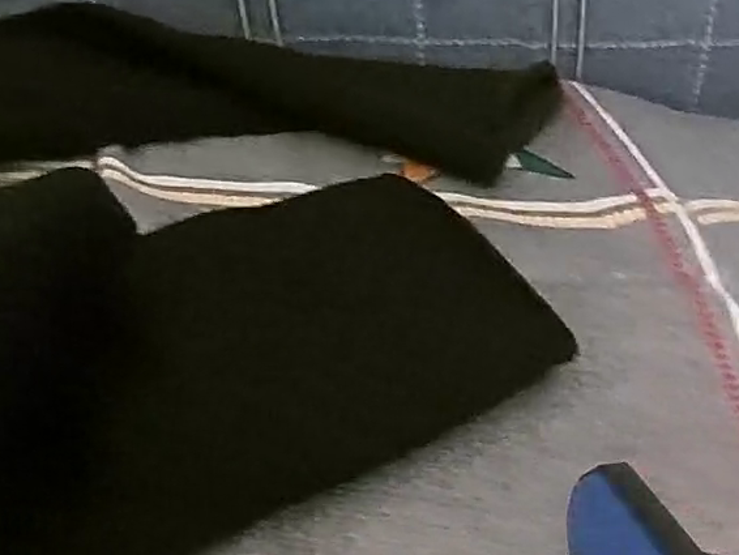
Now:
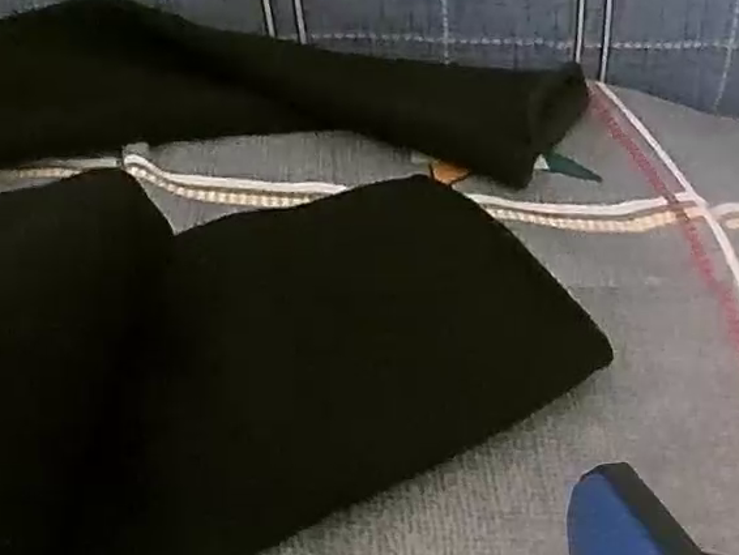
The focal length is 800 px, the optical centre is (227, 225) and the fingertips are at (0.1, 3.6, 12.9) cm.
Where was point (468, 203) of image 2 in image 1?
[436, 200]
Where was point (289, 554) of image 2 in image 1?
[248, 544]
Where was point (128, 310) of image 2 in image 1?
[93, 307]
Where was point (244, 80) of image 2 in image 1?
[219, 82]
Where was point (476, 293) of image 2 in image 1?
[441, 288]
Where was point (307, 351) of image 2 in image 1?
[270, 345]
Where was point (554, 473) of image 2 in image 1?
[517, 463]
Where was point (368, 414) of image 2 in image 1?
[329, 406]
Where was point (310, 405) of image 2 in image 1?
[271, 397]
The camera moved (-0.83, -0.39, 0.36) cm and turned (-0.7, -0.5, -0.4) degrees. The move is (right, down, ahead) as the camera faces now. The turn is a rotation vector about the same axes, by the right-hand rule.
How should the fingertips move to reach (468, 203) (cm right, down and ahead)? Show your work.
Match in image 1: (436, 200)
Lens distortion: too large to triangulate
Estimated depth ≈ 25.6 cm
Right of the camera ≈ 8.0 cm
Down from the camera ≈ -0.7 cm
From the fingertips = (right, down, depth) − fingertips = (8.0, -0.7, 25.6) − (0.1, 3.6, 12.9) = (7.9, -4.3, 12.7) cm
Is that point where the fingertips would close? no
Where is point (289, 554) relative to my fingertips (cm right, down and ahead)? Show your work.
Match in image 1: (248, 544)
Lens distortion: too large to triangulate
Estimated depth ≈ 17.8 cm
Right of the camera ≈ 1.5 cm
Down from the camera ≈ 7.8 cm
From the fingertips = (right, down, depth) − fingertips = (1.5, 7.8, 17.8) − (0.1, 3.6, 12.9) = (1.4, 4.2, 4.9) cm
Is that point where the fingertips would close? no
